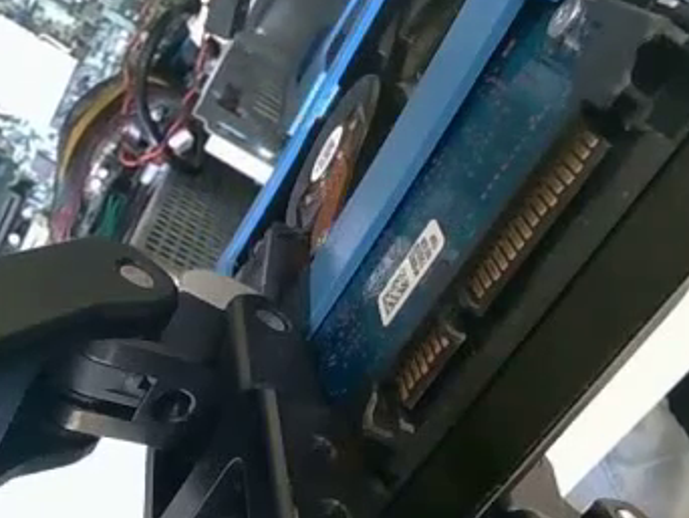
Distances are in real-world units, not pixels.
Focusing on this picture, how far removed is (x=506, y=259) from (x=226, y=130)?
211 mm

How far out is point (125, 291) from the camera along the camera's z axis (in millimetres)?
102

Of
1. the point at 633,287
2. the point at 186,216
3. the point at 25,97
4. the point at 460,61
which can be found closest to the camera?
the point at 633,287

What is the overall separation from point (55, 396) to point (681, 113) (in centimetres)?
8.0

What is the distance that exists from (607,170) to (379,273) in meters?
0.041

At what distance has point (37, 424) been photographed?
0.322ft

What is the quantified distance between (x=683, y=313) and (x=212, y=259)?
32.4 centimetres

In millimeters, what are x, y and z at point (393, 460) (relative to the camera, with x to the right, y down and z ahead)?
(6, 26, 103)

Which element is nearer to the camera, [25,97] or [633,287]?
[633,287]

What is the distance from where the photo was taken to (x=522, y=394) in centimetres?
9.7

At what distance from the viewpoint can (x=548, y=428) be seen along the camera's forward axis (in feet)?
0.319

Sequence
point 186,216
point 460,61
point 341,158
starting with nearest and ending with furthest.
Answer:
point 460,61, point 341,158, point 186,216

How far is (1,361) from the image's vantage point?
84 mm

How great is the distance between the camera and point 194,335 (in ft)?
0.364

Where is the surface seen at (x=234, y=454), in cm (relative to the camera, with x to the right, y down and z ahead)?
(-1.3, 2.3, 9.2)

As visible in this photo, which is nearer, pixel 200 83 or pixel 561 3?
pixel 561 3

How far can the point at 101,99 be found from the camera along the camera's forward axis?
1.205 ft

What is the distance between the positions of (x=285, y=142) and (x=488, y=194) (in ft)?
0.668

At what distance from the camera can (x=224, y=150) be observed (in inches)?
11.81

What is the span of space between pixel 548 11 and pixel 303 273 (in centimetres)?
5.9

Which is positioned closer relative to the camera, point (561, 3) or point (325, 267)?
point (561, 3)

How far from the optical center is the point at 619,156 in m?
0.091

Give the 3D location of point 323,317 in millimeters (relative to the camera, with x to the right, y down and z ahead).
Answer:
(-3, 10, 130)
